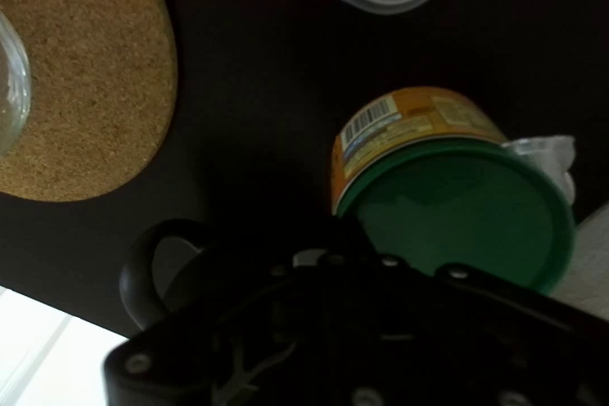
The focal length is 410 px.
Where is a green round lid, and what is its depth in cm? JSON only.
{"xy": [450, 202], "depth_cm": 15.5}
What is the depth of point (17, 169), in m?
0.250
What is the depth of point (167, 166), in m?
0.246
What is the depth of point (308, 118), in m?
0.220
